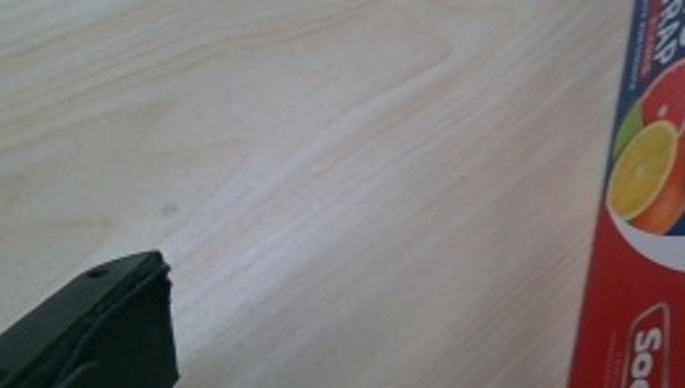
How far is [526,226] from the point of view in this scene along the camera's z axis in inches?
6.45

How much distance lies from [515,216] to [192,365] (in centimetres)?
9.8

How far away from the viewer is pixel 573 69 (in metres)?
0.19

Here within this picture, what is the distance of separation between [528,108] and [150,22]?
116 millimetres

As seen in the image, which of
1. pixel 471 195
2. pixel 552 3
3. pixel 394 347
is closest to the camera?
pixel 394 347

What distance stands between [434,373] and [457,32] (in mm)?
109

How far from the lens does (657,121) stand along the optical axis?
0.16 meters

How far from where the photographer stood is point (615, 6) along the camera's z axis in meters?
0.21

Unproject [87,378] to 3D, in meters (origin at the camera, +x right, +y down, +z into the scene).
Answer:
(-0.031, 0.022, 0.069)

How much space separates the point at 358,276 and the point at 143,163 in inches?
2.43

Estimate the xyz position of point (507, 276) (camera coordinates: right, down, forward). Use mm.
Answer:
(46, 23, 156)

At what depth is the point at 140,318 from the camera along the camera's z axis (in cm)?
8.2

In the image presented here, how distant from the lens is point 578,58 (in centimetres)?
19.4

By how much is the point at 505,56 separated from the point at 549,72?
16mm

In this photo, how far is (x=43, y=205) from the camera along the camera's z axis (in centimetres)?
13.9

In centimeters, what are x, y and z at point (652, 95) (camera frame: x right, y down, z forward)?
(9.4, -3.0, 16.9)

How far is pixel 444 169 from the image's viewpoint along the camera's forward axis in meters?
0.17

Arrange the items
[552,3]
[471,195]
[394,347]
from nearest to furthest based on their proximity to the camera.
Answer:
[394,347] < [471,195] < [552,3]

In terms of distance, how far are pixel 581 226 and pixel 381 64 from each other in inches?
3.07

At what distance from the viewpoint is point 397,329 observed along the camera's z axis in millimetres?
144

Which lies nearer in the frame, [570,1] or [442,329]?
[442,329]

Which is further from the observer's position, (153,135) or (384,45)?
(384,45)

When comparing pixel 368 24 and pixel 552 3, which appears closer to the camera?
pixel 368 24
